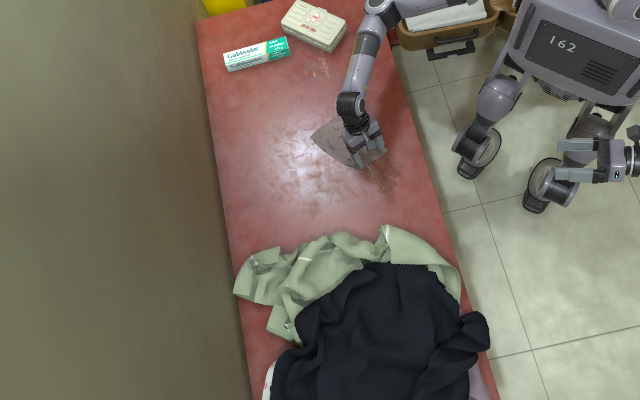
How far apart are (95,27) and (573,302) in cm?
188.5

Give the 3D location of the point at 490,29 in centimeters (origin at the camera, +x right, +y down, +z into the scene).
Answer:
(60.4, -60.4, 181.8)

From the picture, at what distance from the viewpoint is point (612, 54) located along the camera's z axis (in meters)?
1.104

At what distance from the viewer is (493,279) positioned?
2.049 meters

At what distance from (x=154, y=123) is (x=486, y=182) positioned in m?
1.524

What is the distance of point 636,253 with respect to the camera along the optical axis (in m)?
2.014

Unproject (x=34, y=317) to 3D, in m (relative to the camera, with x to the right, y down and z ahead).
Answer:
(-0.306, 0.126, 0.549)

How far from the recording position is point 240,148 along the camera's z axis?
1.543 meters

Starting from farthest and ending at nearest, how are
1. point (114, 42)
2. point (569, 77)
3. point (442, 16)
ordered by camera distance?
1. point (442, 16)
2. point (569, 77)
3. point (114, 42)

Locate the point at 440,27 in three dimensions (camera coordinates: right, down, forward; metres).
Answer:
(0.427, -0.611, 1.818)

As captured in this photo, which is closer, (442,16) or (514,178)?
(442,16)

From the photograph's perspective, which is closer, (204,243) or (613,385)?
(204,243)

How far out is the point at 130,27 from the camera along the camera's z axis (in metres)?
1.084

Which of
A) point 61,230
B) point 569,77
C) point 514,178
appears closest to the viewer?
point 61,230

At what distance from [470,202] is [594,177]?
3.519 ft

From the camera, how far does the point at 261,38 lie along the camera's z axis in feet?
5.456

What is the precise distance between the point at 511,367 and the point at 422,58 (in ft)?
4.604

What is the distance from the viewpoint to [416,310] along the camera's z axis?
1247 mm

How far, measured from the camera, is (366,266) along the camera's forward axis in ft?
4.396

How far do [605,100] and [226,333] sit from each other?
1077 millimetres

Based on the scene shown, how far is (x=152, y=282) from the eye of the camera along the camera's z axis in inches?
34.56

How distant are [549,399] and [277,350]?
115.2cm

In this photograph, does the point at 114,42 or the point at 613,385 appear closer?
the point at 114,42
